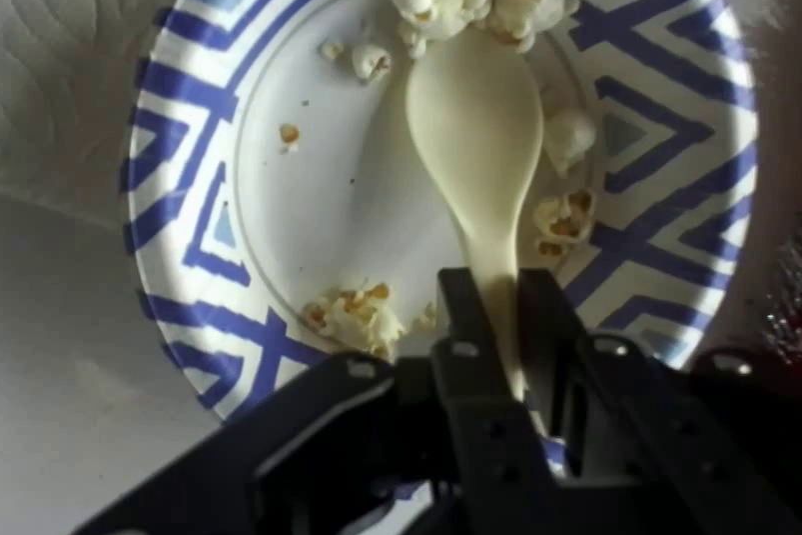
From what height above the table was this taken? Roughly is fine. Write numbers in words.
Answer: nineteen centimetres
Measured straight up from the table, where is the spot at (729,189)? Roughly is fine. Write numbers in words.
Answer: four centimetres
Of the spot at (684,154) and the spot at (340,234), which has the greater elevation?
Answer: the spot at (684,154)
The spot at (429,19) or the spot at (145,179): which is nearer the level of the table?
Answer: the spot at (429,19)
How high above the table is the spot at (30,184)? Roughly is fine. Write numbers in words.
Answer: zero centimetres
